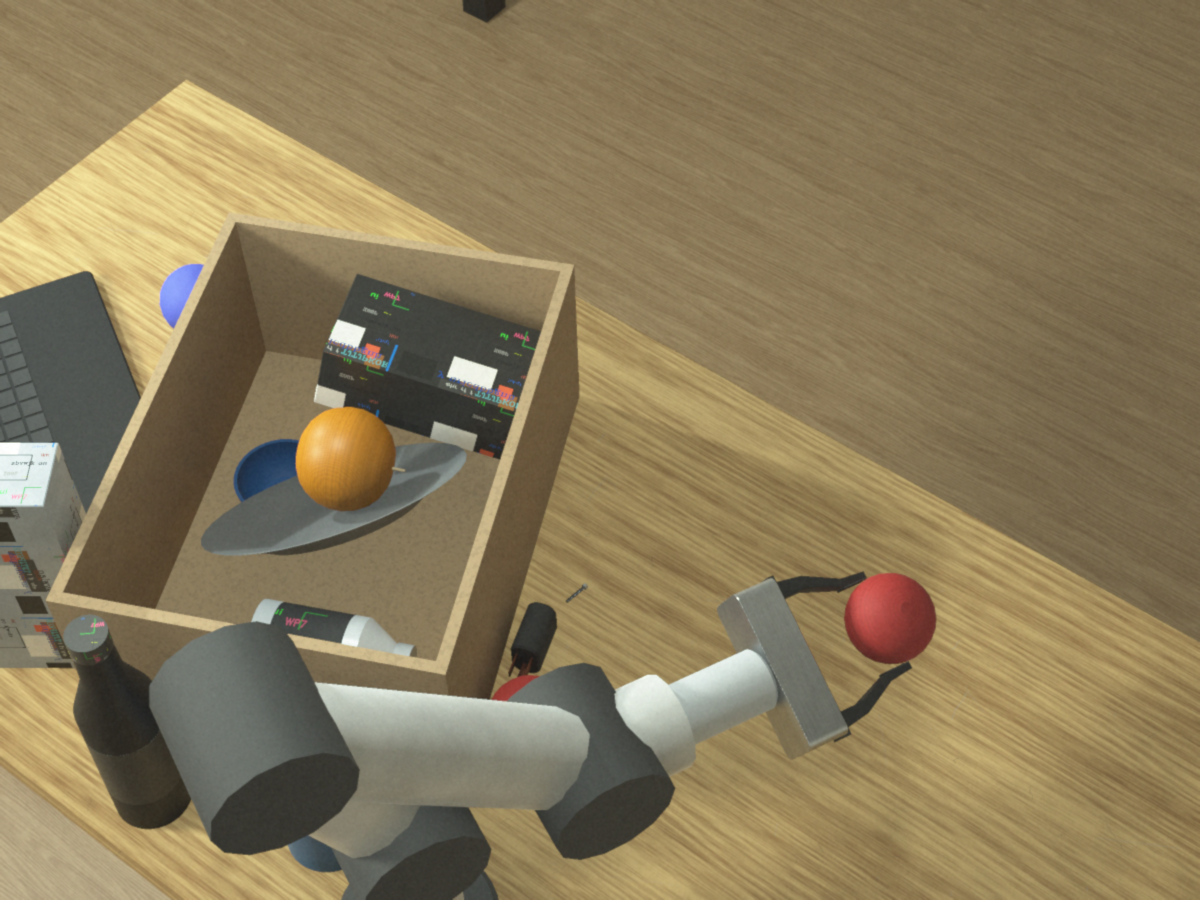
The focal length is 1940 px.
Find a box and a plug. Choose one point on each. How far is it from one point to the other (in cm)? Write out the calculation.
Box: at (426, 365), depth ≈ 156.3 cm
Plug: at (533, 639), depth ≈ 153.2 cm
Offset in the image plane ≈ 23.4 cm
Depth offset = 156.3 - 153.2 = 3.1 cm
Distance = sqrt(offset in the image plane^2 + depth offset^2) = sqrt(23.4^2 + 3.1^2) = 23.6 cm
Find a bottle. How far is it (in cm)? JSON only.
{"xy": [123, 729], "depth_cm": 136.7}
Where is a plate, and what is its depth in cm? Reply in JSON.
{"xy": [320, 526], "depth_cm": 153.3}
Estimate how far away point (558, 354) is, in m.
1.59
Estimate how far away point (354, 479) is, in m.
1.50
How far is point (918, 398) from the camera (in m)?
2.90
